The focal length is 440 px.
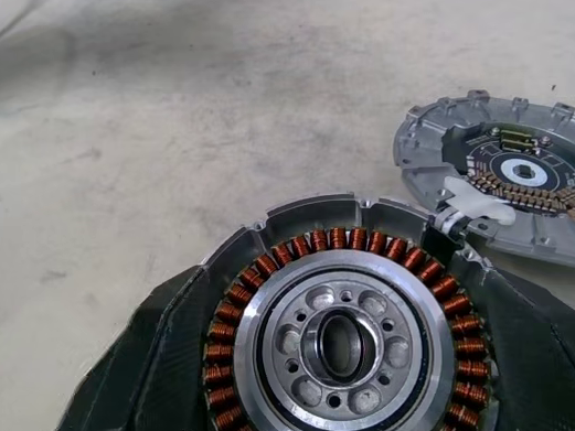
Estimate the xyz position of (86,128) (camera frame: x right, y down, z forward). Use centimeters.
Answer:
(-10.2, -4.4, 22.1)

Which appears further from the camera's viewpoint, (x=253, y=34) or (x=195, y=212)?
(x=253, y=34)

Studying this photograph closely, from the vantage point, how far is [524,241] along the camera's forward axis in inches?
4.88

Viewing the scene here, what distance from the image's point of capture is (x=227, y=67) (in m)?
0.238

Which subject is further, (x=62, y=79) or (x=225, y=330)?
(x=62, y=79)

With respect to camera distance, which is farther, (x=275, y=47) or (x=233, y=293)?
(x=275, y=47)

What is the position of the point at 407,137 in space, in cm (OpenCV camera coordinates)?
(4.4, -2.9, 15.9)

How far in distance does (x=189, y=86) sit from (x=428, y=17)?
0.461 feet

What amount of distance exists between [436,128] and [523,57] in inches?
3.66

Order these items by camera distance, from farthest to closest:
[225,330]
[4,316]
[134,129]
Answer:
[134,129] → [4,316] → [225,330]

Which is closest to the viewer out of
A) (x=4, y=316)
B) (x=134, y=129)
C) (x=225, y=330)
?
(x=225, y=330)

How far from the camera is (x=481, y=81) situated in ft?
0.678

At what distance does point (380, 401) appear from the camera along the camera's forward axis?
10.0cm

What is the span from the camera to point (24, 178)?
0.204 m

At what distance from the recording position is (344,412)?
99 mm

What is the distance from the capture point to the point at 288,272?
0.117m

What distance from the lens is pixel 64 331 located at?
0.498 feet

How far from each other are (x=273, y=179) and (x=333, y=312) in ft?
0.287

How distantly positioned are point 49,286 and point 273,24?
0.187 meters

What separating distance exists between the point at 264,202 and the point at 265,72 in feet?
0.290

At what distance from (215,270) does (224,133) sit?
0.096 meters

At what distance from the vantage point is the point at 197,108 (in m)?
0.221

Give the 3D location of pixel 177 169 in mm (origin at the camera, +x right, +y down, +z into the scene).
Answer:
(-49, -21, 196)
